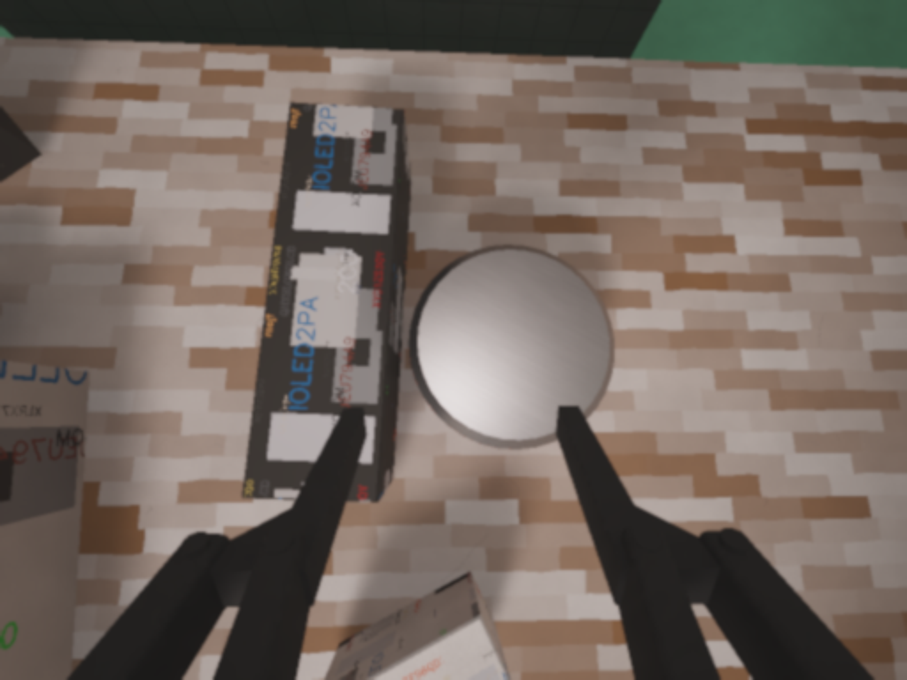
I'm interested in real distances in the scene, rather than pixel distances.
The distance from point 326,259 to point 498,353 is 7.4 cm.
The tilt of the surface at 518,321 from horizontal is 0 deg.
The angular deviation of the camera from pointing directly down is 11 deg.
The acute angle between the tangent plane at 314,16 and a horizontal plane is 90 deg.
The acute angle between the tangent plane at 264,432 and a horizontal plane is 0 deg.
